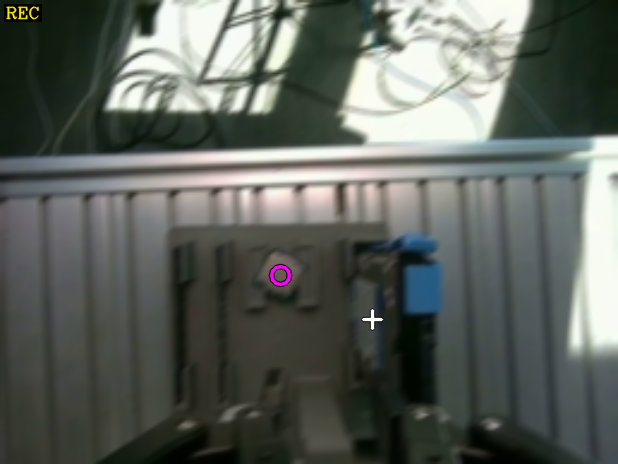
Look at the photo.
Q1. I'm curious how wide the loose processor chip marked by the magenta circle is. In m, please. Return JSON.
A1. {"answer_m": 0.037}

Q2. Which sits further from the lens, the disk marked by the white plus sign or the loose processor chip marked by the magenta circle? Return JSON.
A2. {"answer": "loose processor chip"}

